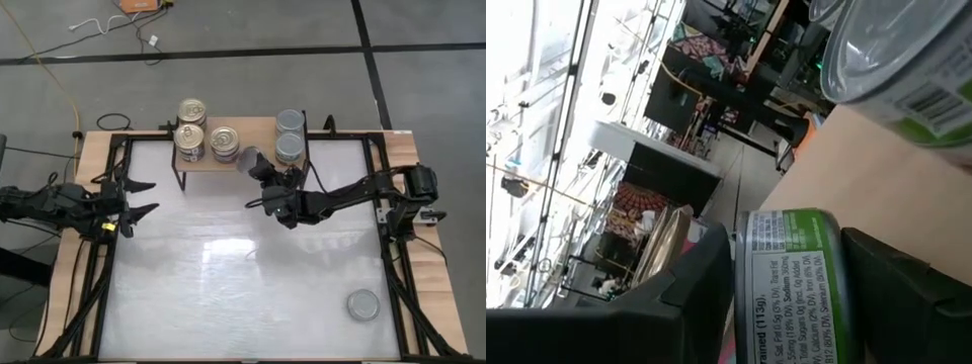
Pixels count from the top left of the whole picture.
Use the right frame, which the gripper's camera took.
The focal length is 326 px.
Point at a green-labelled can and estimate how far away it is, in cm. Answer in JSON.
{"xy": [788, 289], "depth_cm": 8.3}
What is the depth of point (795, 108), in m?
3.373
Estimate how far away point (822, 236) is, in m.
0.091
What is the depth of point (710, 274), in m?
0.075
